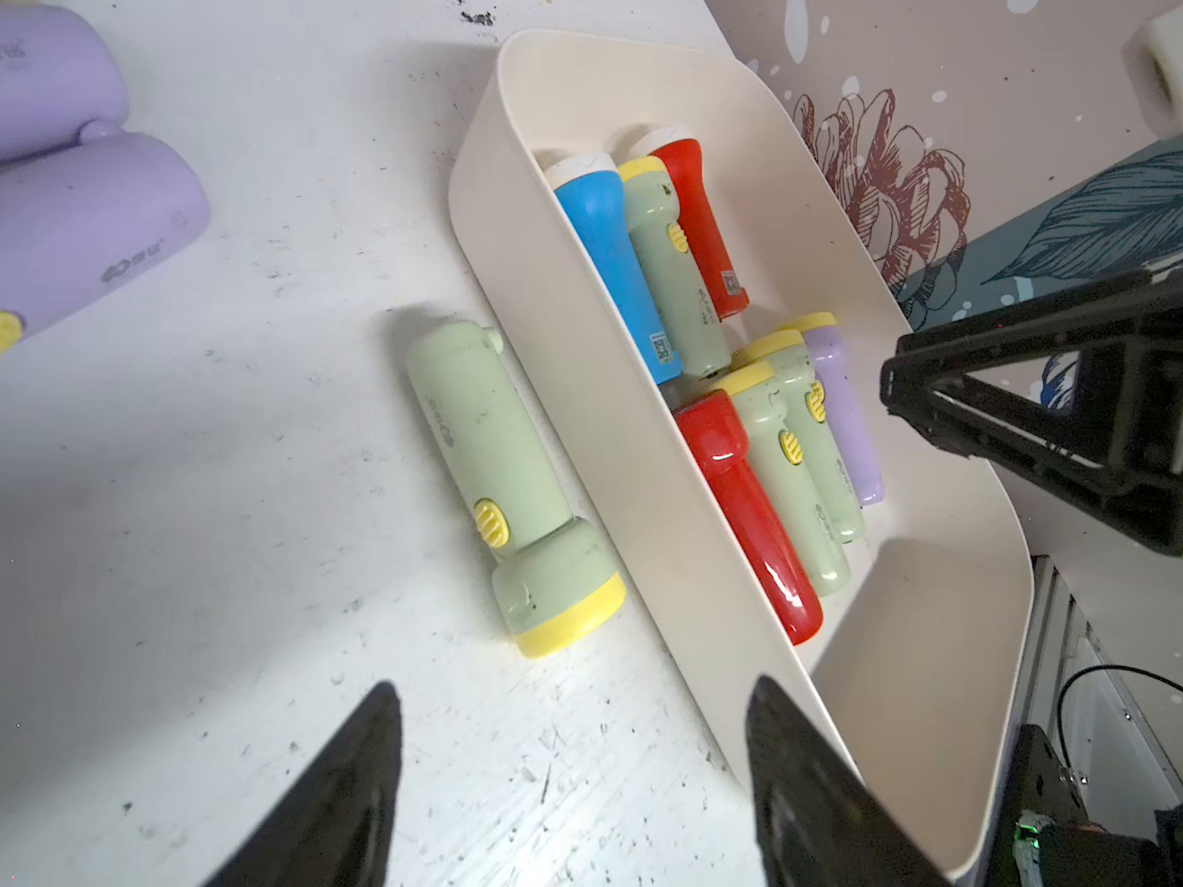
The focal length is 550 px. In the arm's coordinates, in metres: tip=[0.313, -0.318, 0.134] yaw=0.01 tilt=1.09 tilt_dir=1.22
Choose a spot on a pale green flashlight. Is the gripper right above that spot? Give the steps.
Pale green flashlight: pixel (505, 471)
Going straight down, the gripper lands at: (371, 707)
Offset right in the image ≈ 0.026 m
Offset up in the image ≈ 0.072 m
Image right, in the arm's axes = (cos(yaw), sin(yaw)) = (cos(0.01), sin(0.01)) = (1.000, 0.010)
Image up, in the arm's axes = (-sin(yaw), cos(yaw)) = (-0.010, 1.000)
Move = offset right × image right + offset up × image up = 0.026 × (1.000, 0.010) + 0.072 × (-0.010, 1.000) = (0.025, 0.072) m
Goal = tip + move = (0.313, -0.318) + (0.025, 0.072) = (0.338, -0.246) m
Distance to move = √(0.025² + 0.072²) = 0.076 m
Lined up (within 0.02 m)? 0.076 ≥ 0.02, so no
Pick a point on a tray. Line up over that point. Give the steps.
Tray: pixel (513, 271)
Going straight down, the gripper lands at: (371, 707)
Offset right in the image ≈ 0.022 m
Offset up in the image ≈ 0.156 m
Image right, in the arm's axes = (cos(yaw), sin(yaw)) = (cos(0.01), sin(0.01)) = (1.000, 0.010)
Image up, in the arm's axes = (-sin(yaw), cos(yaw)) = (-0.010, 1.000)
Move = offset right × image right + offset up × image up = 0.022 × (1.000, 0.010) + 0.156 × (-0.010, 1.000) = (0.020, 0.156) m
Goal = tip + move = (0.313, -0.318) + (0.020, 0.156) = (0.333, -0.162) m
Distance to move = √(0.020² + 0.156²) = 0.157 m
Already lined up (within 0.02 m)? 0.157 ≥ 0.02, so no
